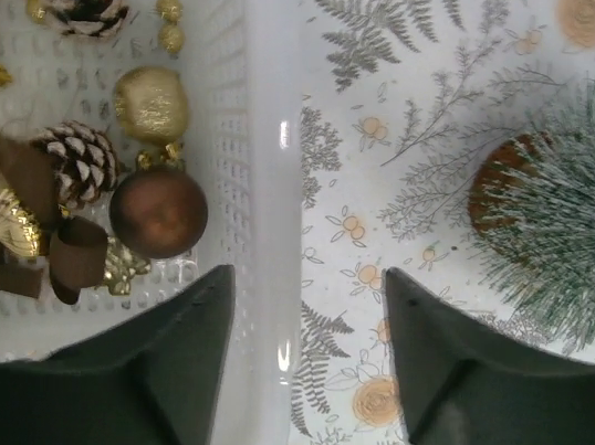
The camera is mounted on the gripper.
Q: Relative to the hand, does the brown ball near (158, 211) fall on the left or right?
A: Left
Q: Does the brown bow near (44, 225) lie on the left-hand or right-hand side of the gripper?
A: Left
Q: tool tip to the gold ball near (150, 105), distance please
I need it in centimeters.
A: About 11.4 centimeters
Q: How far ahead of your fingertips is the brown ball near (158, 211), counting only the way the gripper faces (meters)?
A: About 0.055 meters
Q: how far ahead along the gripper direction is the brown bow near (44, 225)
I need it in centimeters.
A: About 4.2 centimeters
